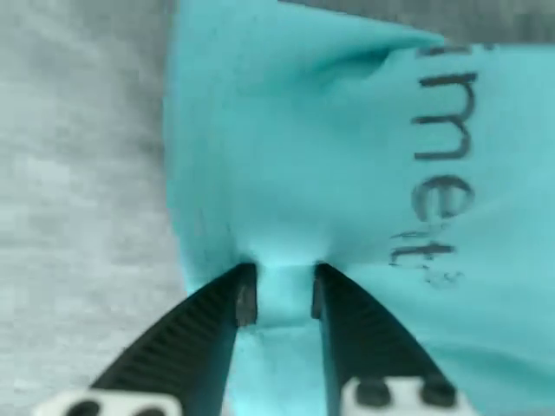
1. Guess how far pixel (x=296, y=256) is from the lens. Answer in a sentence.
The picture puts pixel (x=296, y=256) at a depth of 12.6 cm.
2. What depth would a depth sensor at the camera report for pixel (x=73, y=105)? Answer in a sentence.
Looking through the camera, pixel (x=73, y=105) is about 9.7 cm away.
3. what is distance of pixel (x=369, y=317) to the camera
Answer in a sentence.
The distance from the camera to pixel (x=369, y=317) is 10.1 cm.
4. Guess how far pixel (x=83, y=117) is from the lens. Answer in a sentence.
The picture puts pixel (x=83, y=117) at a depth of 9.9 cm.
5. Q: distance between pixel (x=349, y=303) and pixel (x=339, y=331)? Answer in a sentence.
Between pixel (x=349, y=303) and pixel (x=339, y=331), the distance is 1.3 cm.
